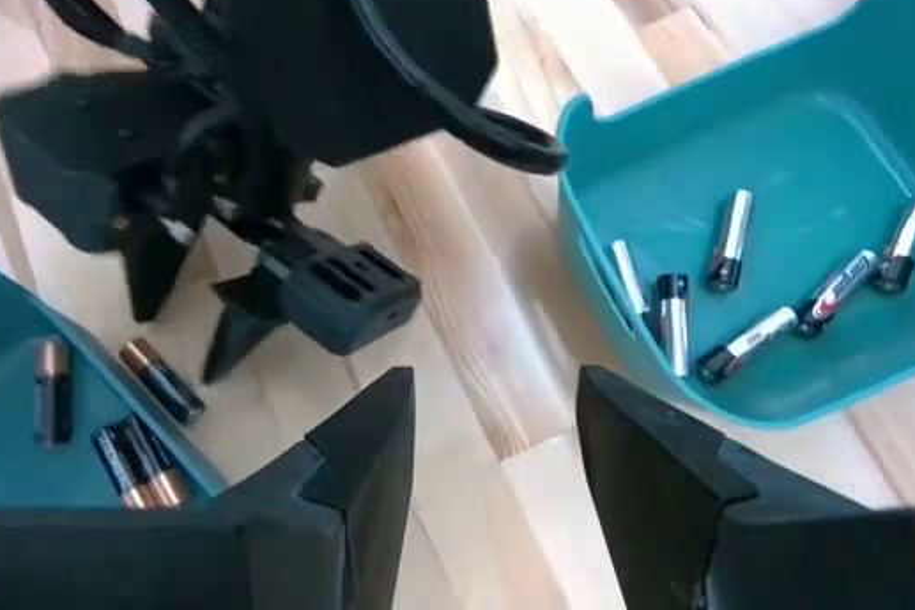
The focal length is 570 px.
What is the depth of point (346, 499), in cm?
6.1
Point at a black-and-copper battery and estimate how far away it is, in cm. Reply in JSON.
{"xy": [172, 391], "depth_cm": 27.1}
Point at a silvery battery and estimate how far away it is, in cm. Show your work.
Position in the image: (816, 310)
Edges: (797, 334), (871, 251)
Apparent size = √((871 − 797)² + (334 − 251)²) = 111 px
Actual size ≈ 5.5 cm
Depth = focal length × actual size ÷ apparent size = 570 × 5.5 ÷ 111 = 28.2 cm
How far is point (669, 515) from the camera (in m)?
0.067
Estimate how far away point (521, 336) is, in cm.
27.9
